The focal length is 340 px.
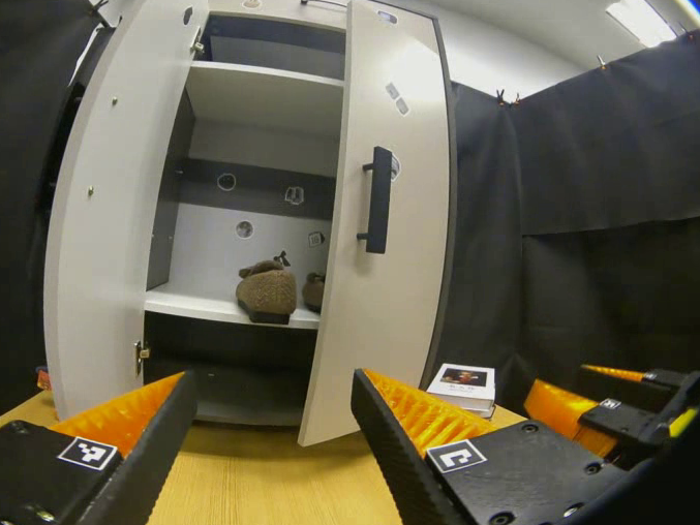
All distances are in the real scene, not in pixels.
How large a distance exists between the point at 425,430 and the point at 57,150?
1.12 meters

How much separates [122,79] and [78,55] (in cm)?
99.5

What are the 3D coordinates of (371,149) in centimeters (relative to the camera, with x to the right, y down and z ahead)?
(3.0, -15.1, 37.1)

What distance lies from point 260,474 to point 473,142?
51.42 inches

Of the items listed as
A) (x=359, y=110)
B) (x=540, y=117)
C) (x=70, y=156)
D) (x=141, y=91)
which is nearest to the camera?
(x=70, y=156)

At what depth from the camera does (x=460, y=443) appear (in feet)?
0.27

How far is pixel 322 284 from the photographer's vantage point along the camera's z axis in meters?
0.54

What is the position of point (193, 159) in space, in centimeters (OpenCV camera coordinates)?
(-34.9, -26.3, 65.2)

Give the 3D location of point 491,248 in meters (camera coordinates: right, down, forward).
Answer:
(0.512, -0.044, 1.113)

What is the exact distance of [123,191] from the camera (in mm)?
284

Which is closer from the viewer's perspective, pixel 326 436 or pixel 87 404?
pixel 87 404

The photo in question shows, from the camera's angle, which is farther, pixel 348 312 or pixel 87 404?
pixel 348 312

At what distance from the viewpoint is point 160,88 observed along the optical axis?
1.028 feet

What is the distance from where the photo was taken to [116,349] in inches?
12.06

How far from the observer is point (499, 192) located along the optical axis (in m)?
1.13

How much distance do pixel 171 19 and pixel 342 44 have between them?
389 millimetres

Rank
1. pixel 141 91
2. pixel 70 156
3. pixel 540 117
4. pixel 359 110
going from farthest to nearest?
pixel 540 117
pixel 359 110
pixel 141 91
pixel 70 156

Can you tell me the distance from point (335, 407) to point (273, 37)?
0.74 metres

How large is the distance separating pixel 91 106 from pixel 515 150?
139.0cm

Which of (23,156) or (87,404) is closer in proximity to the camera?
(87,404)

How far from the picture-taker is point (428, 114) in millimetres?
457

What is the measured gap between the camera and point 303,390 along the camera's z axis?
24.41 inches

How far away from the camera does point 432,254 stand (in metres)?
0.47
